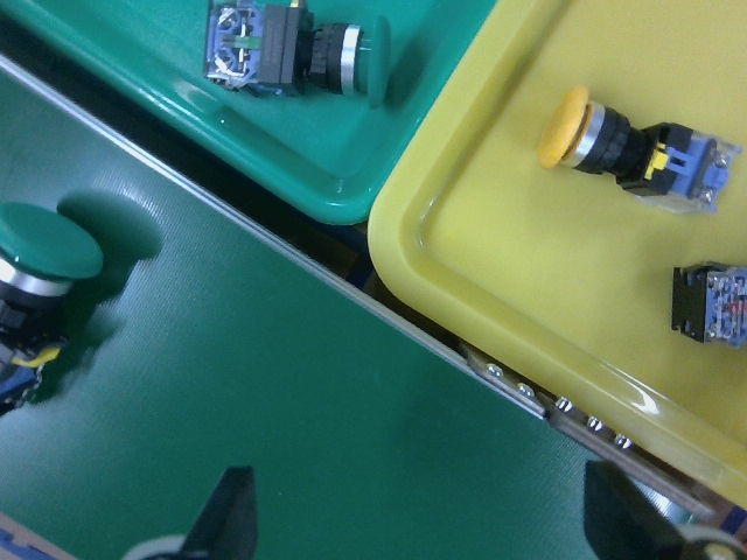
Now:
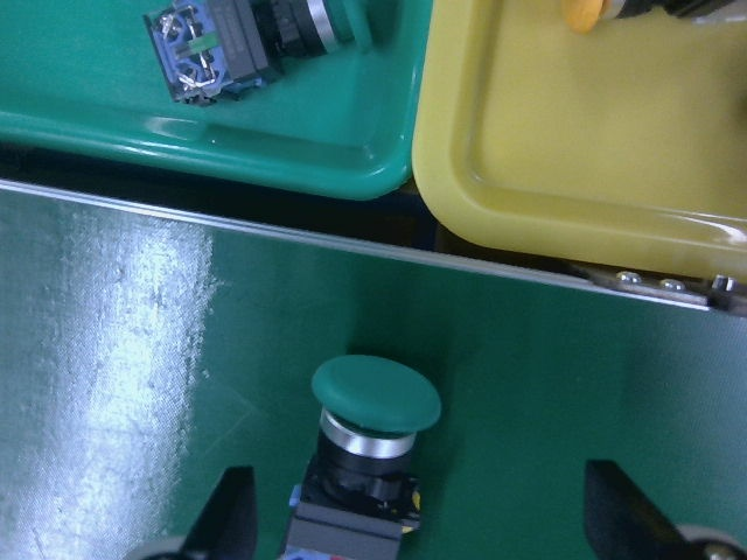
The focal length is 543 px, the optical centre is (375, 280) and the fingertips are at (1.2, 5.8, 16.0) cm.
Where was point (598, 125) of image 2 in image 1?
[531, 244]
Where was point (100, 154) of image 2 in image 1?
[123, 91]
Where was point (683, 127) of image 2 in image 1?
[595, 274]
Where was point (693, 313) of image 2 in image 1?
[529, 417]
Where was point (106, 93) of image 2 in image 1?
[153, 43]
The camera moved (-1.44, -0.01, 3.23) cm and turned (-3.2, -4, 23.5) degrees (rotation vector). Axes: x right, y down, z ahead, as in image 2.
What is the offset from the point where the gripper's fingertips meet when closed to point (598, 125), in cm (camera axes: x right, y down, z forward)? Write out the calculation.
In image 1: (531, 244)
Lens distortion: small
With the camera's turn undone = (531, 244) rotated by (3.2, 4, -23.5) degrees = (539, 144)
Shift in x = 539 - 598 = -59 px
Pixels from centre = 539 - 375 = 164 px
Depth = (focal length * move right - pixels from centre * move ahead) / shift = (543 * (-1.44) - 164 * 3.23) / (-59) = (-781.92 - 529.72) / (-59) = -1311.64 / (-59) = 22.2 cm
Right of the camera = (x - centre x) * depth / focal length = (598 - 375) * 22.2 / 543 = 9.1 cm
Down from the camera = (y - centre y) * depth / focal length = (125 - 280) * 22.2 / 543 = -6.3 cm
Offset = (right, down, depth) - fingertips = (9.1, -6.3, 22.2) - (1.2, 5.8, 16.0) = (7.9, -12.1, 6.2) cm
Would the fingertips close on that exact spot? no
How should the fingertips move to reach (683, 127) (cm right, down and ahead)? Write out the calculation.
In image 1: (595, 274)
Lens distortion: small
With the camera's turn undone = (595, 274) rotated by (3.2, 4, -23.5) degrees = (613, 145)
Shift in x = 613 - 683 = -70 px
Pixels from centre = 613 - 375 = 238 px
Depth = (focal length * move right - pixels from centre * move ahead) / shift = (543 * (-1.44) - 238 * 3.23) / (-70) = (-781.92 - 768.74) / (-70) = -1550.66 / (-70) = 22.2 cm
Right of the camera = (x - centre x) * depth / focal length = (683 - 375) * 22.2 / 543 = 12.6 cm
Down from the camera = (y - centre y) * depth / focal length = (127 - 280) * 22.2 / 543 = -6.3 cm
Offset = (right, down, depth) - fingertips = (12.6, -6.3, 22.2) - (1.2, 5.8, 16.0) = (11.4, -12.1, 6.2) cm
Would the fingertips close on that exact spot? no
